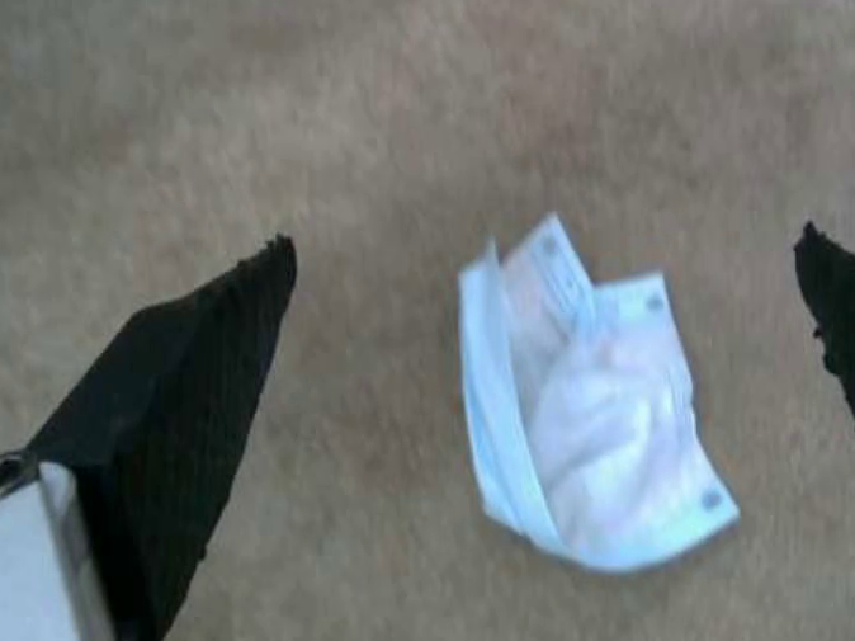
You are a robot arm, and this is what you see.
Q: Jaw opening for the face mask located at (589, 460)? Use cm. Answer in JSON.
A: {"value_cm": 9.0}
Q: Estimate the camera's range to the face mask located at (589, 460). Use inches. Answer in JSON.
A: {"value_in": 9.0}
